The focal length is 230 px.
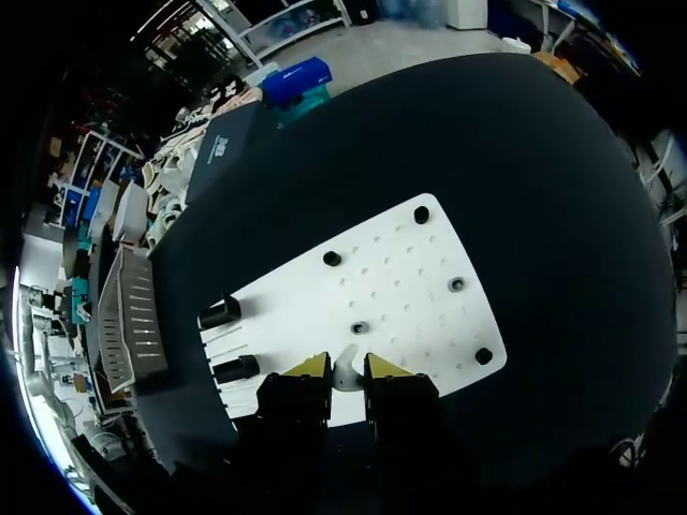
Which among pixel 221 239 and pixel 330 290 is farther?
pixel 221 239

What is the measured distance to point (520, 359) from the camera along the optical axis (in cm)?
13.7

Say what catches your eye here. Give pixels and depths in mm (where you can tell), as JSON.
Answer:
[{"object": "board", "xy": [398, 285], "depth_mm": 172}, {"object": "small white earbud", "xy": [346, 368]}]

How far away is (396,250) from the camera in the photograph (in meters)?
0.176

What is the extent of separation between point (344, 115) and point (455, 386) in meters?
0.301

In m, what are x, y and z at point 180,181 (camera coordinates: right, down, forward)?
(-0.615, -0.323, 0.619)

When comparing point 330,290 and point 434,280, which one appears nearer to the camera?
point 434,280

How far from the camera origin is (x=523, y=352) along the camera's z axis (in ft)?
0.451

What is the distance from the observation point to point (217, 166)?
1.578ft

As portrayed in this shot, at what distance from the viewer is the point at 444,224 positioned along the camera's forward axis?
0.167 meters

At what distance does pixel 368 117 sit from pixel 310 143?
2.89 inches

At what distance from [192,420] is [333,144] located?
44.7 cm

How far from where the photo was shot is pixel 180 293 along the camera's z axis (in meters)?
0.272

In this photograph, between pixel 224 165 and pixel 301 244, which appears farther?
pixel 224 165

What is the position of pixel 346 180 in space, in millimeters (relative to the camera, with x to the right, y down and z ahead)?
(-2, -87, 209)

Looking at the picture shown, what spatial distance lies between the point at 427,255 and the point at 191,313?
0.992ft

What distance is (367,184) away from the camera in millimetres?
201

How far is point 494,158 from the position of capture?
166mm
